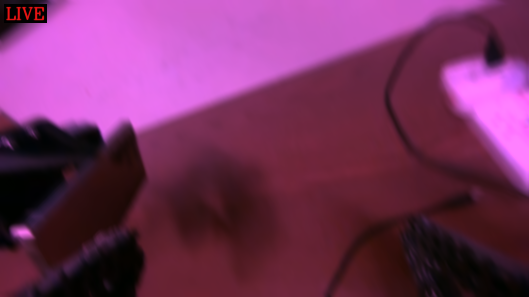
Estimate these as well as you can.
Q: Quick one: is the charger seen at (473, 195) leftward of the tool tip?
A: no
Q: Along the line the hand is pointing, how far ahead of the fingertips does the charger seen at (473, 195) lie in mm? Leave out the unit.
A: 151
